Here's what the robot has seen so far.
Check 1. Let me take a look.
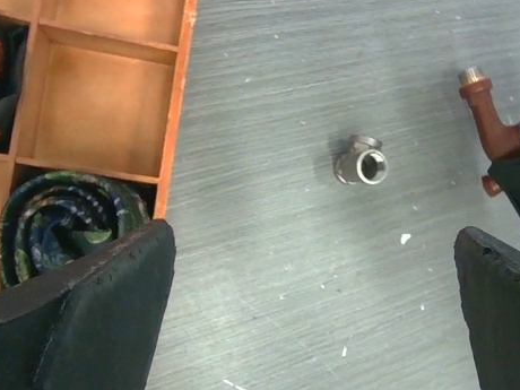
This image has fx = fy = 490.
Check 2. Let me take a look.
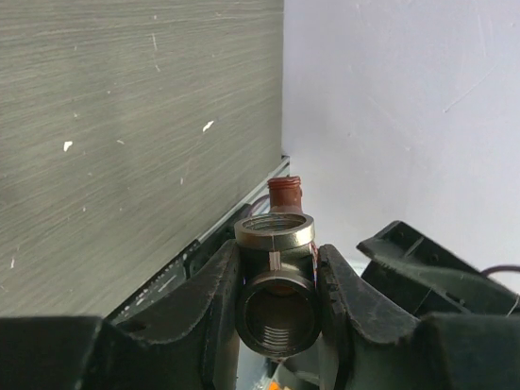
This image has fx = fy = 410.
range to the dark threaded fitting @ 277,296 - 4.8 inches
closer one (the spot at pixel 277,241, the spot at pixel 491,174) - the spot at pixel 277,241
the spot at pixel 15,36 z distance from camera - 11.9 inches
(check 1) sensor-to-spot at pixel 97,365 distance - 4.1 inches
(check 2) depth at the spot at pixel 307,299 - 4.6 inches
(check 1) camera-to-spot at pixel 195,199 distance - 14.5 inches
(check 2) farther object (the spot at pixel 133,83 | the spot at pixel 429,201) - the spot at pixel 429,201
